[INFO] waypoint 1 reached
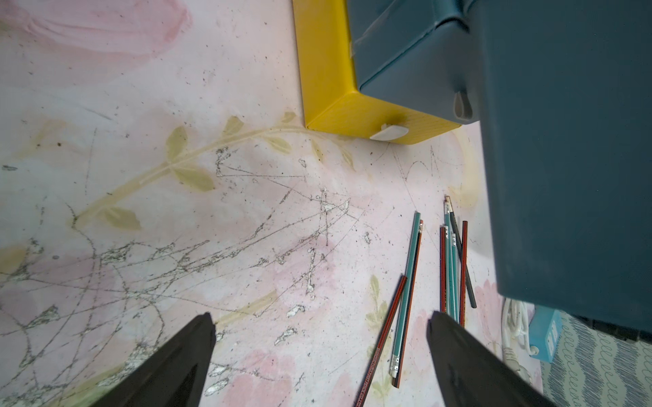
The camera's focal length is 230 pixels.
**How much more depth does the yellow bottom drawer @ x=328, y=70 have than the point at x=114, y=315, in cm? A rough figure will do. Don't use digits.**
six centimetres

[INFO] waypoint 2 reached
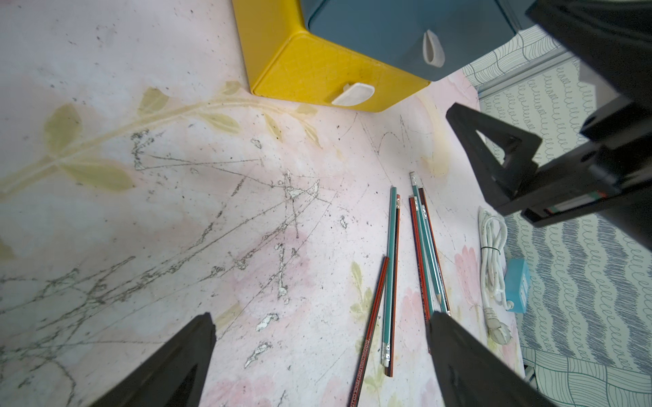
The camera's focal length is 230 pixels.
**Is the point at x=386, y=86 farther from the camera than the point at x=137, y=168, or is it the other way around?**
the point at x=386, y=86

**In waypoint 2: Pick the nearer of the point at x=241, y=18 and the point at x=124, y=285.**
the point at x=124, y=285

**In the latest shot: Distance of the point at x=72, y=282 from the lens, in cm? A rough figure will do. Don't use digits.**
eleven centimetres

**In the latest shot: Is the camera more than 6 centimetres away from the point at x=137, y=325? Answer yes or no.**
yes

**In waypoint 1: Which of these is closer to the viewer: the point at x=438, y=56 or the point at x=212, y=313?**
the point at x=438, y=56

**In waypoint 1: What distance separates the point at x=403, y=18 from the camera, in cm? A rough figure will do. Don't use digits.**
thirteen centimetres

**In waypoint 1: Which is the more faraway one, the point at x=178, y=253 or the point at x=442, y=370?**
the point at x=178, y=253

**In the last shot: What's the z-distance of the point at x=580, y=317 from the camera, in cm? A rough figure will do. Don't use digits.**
fifty-two centimetres

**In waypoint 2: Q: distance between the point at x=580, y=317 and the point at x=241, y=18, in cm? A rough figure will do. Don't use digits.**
eighty-three centimetres

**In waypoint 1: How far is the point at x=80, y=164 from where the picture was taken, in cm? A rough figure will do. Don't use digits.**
fourteen centimetres

